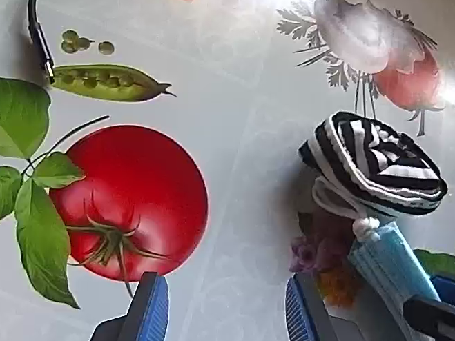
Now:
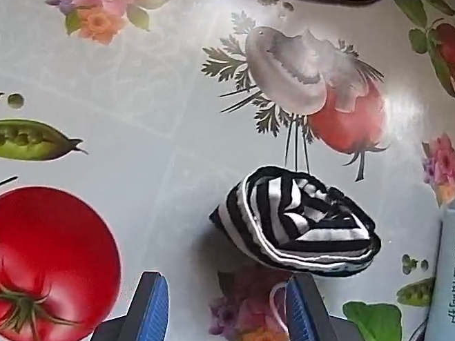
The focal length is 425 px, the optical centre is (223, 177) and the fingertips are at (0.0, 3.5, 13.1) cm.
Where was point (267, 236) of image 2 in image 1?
[356, 166]
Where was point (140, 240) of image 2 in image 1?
[227, 179]
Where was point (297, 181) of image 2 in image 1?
[373, 125]
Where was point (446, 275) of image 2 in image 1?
out of view
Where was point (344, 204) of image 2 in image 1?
[413, 151]
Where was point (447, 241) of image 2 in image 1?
out of view
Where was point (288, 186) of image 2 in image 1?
[368, 125]
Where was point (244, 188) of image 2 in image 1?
[330, 124]
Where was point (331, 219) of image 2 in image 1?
[406, 160]
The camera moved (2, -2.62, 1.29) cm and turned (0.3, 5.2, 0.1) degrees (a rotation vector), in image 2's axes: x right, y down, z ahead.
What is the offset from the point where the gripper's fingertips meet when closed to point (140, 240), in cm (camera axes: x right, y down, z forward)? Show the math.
In image 1: (227, 179)
Lens distortion: small
Corrected for the turn = (227, 179) rotated by (-0.3, -5.2, -0.1) degrees = (188, 181)
Parallax in y = 181 - 240 = -59 px
Pixels from centre = 181 - 177 = 4 px
Depth = (focal length * move down - pixels from centre * move ahead) / parallax = (425 * (-2.62) - 4 * 1.29) / (-59) = (-1113.5 - 5.16) / (-59) = -1118.66 / (-59) = 19.0 cm
Right of the camera = (x - centre x) * depth / focal length = (140 - 223) * 19.0 / 425 = -3.7 cm
Down from the camera = (y - centre y) * depth / focal length = (240 - 177) * 19.0 / 425 = 2.8 cm
From the fingertips = (right, down, depth) - fingertips = (-3.7, 2.8, 19.0) - (0.0, 3.5, 13.1) = (-3.7, -0.7, 5.9) cm
Would the fingertips close on that exact spot? no
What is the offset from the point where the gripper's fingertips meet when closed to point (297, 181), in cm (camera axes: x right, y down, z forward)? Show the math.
In image 1: (373, 125)
Lens distortion: small
Corrected for the turn = (373, 125) rotated by (-0.3, -5.2, -0.1) degrees = (331, 128)
Parallax in y = 128 - 181 = -53 px
Pixels from centre = 128 - 177 = -49 px
Depth = (focal length * move down - pixels from centre * move ahead) / parallax = (425 * (-2.62) - (-49) * 1.29) / (-53) = (-1113.5 - (-63.21)) / (-53) = -1050.29 / (-53) = 19.8 cm
Right of the camera = (x - centre x) * depth / focal length = (297 - 223) * 19.8 / 425 = 3.4 cm
Down from the camera = (y - centre y) * depth / focal length = (181 - 177) * 19.8 / 425 = 0.2 cm
From the fingertips = (right, down, depth) - fingertips = (3.4, 0.2, 19.8) - (0.0, 3.5, 13.1) = (3.4, -3.3, 6.7) cm
Would the fingertips close on that exact spot? no
